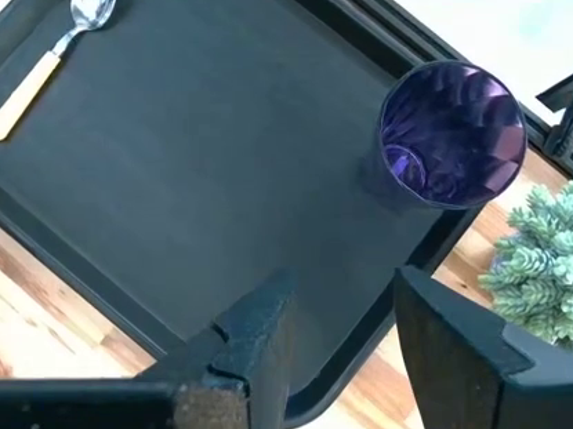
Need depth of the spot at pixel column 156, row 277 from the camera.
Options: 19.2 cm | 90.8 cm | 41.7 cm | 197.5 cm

41.7 cm

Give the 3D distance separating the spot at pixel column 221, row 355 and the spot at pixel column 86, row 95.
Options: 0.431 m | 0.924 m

0.431 m

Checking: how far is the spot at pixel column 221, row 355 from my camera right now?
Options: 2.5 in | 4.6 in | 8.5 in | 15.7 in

2.5 in

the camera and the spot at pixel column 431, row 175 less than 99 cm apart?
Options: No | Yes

Yes

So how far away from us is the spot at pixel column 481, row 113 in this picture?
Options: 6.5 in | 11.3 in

11.3 in

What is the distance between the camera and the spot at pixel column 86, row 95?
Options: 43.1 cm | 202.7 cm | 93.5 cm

43.1 cm

